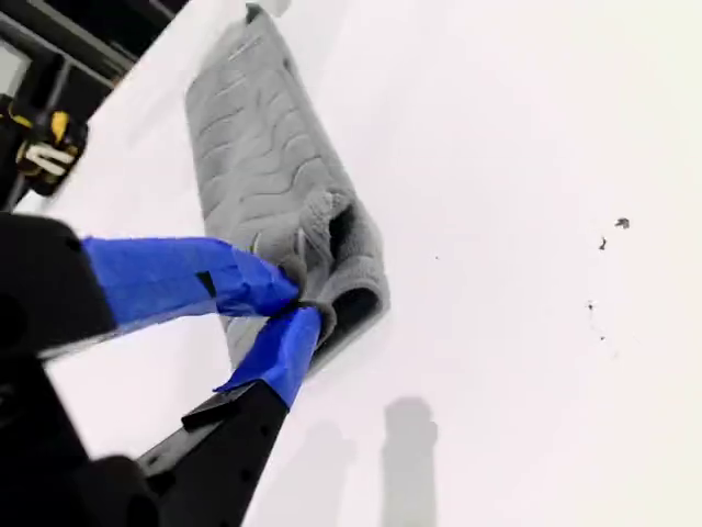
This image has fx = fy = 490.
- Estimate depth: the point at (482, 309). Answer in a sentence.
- The z-distance from the camera to the point at (482, 309) is 164 millimeters.
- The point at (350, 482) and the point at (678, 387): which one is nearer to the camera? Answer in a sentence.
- Between the point at (350, 482) and the point at (678, 387), the one that comes first in depth is the point at (678, 387).
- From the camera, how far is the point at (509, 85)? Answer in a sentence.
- From the lens, the point at (509, 85) is about 184 millimeters away.
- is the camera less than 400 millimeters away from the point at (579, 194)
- yep
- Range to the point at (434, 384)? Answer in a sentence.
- From the viewpoint of this photo, the point at (434, 384) is 169 millimeters away.
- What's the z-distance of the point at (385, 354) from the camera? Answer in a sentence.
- The distance from the camera to the point at (385, 354) is 186 millimeters.
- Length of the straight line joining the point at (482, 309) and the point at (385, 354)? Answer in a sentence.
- The estimated distance from the point at (385, 354) to the point at (482, 309) is 42 millimeters.
